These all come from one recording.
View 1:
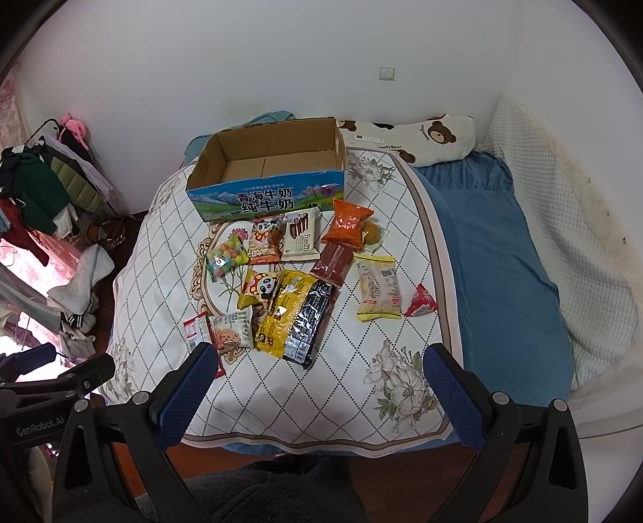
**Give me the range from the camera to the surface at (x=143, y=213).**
Its depth is about 172.9 centimetres.

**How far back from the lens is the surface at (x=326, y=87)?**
Roughly 106.3 centimetres from the viewpoint.

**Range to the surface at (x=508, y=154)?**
Maybe 101.0 centimetres.

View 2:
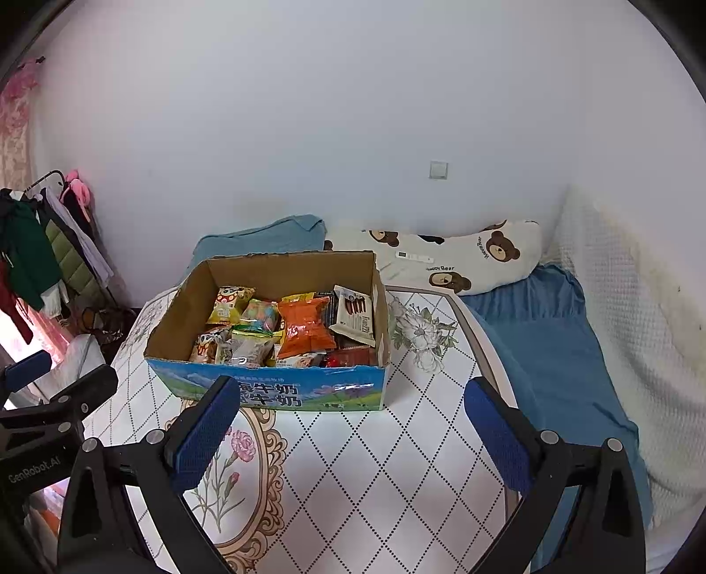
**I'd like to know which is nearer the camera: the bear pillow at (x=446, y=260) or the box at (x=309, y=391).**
The nearer one is the box.

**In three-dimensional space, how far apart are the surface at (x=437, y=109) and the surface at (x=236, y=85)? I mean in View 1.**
roughly 113.8 centimetres

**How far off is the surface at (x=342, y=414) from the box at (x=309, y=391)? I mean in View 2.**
Looks like 7.2 centimetres.

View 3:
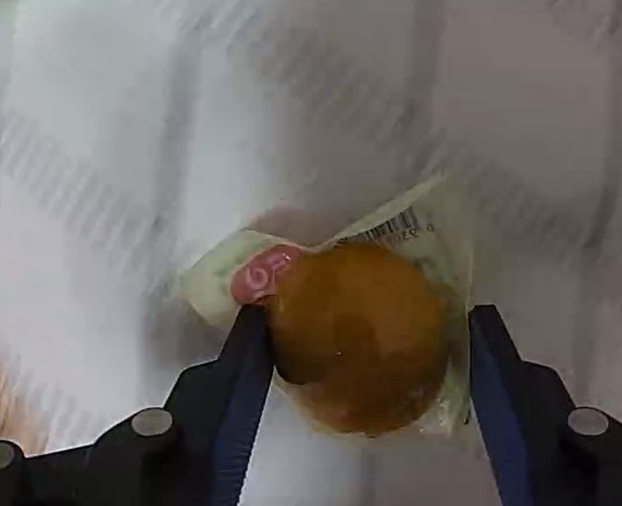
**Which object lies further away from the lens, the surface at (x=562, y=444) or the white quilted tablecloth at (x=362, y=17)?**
The white quilted tablecloth at (x=362, y=17) is further.

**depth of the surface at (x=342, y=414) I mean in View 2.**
Approximately 35.1 centimetres.

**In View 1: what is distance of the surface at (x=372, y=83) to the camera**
The camera is 103.0 centimetres from the surface at (x=372, y=83).

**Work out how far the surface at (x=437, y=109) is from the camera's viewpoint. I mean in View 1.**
110.1 centimetres or so.

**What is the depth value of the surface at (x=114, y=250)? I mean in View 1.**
The camera is 156.4 centimetres from the surface at (x=114, y=250).

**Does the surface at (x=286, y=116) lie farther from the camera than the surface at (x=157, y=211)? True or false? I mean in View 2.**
false

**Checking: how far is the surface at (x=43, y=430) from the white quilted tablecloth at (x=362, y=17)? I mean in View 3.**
Around 11.7 centimetres, point to point.

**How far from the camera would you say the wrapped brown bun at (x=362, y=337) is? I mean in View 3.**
Its depth is about 10.1 centimetres.

